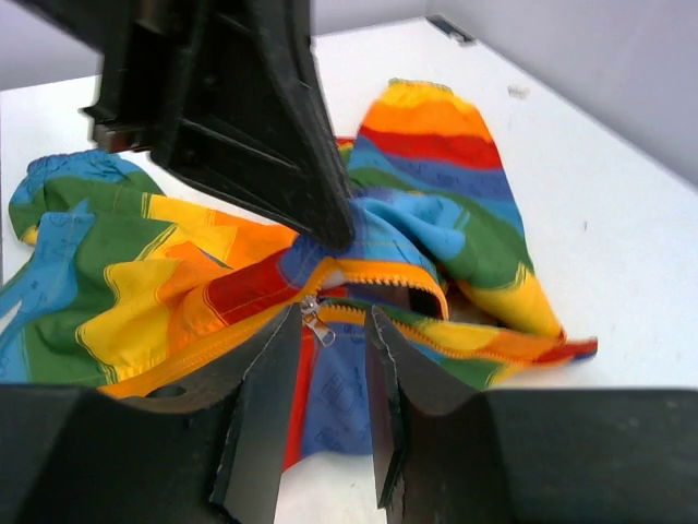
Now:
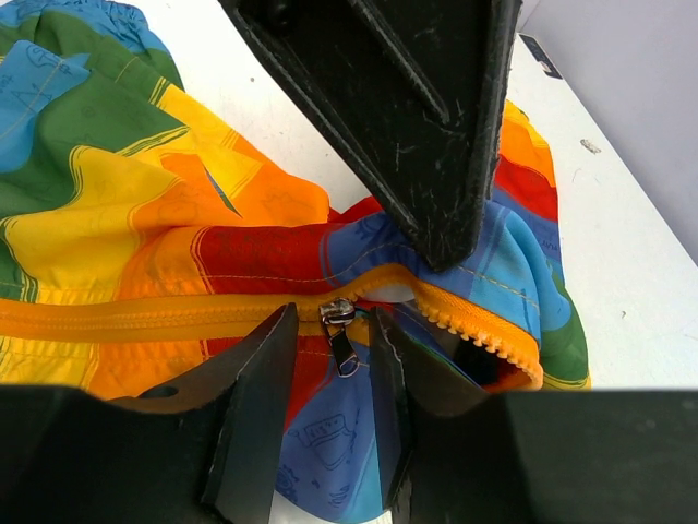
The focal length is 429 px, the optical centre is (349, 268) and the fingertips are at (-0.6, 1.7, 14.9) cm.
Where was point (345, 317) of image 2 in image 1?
[313, 307]
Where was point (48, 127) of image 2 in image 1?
[82, 263]
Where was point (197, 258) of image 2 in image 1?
[210, 305]
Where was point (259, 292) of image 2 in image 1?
[255, 312]
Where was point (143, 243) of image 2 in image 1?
[172, 310]
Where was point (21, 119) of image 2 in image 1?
[63, 266]
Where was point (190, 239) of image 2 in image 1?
[200, 295]
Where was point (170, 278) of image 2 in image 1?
[199, 326]
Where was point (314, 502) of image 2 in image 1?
[351, 443]
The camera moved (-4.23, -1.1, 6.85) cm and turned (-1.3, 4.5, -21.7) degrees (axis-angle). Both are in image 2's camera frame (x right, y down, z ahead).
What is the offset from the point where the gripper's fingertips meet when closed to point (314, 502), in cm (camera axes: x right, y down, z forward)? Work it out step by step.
Same point in image 1: (351, 443)
Lens distortion: small
Without the rotation = (351, 443) rotated by (1.3, -4.5, 21.7) degrees = (255, 415)
Shift in y = 415 - 502 = -87 px
Pixels from centre = 415 - 268 = 147 px
Depth = (focal length × move down - pixels from centre × move ahead) / shift = (429 × (-1.1) - 147 × 6.85) / (-87) = (-471.9 - 1006.95) / (-87) = -1478.85 / (-87) = 17.0 cm
Right of the camera = (x - centre x) × depth / focal length = (314 - 349) × 17.0 / 429 = -1.4 cm
Down from the camera = (y - centre y) × depth / focal length = (502 - 268) × 17.0 / 429 = 9.3 cm
From the fingertips = (right, down, depth) - fingertips = (-1.4, 9.3, 17.0) - (-0.6, 1.7, 14.9) = (-0.8, 7.6, 2.1) cm
Between the fingers? no
